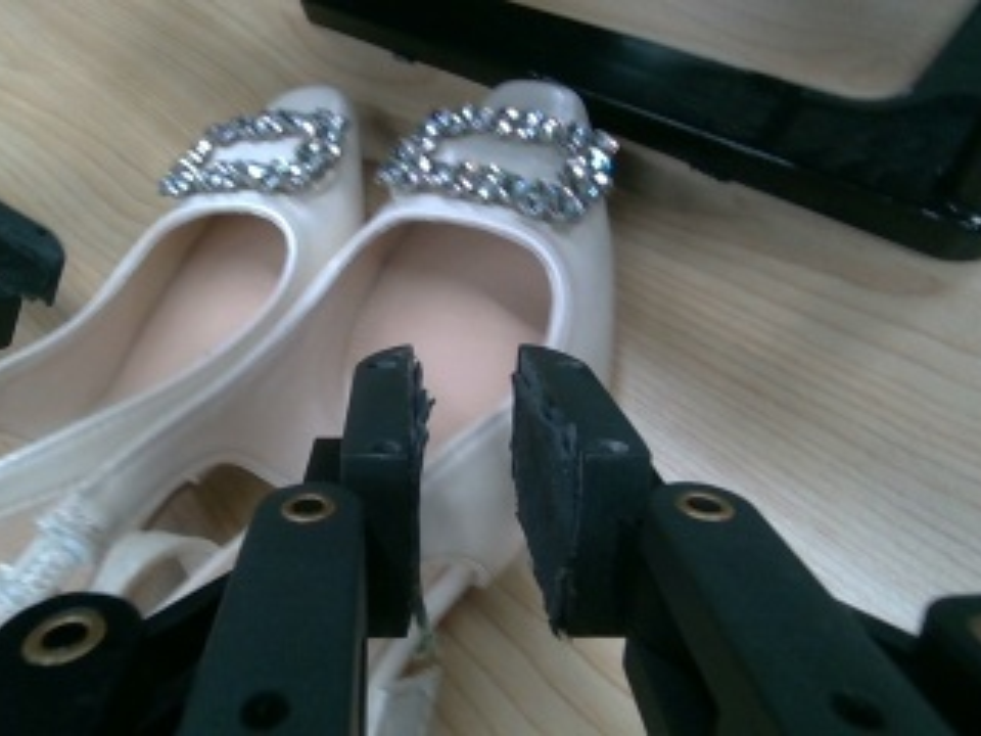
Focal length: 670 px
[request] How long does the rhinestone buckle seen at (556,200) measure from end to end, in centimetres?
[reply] 5.6 centimetres.
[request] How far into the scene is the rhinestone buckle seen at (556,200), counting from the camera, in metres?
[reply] 0.160 metres.
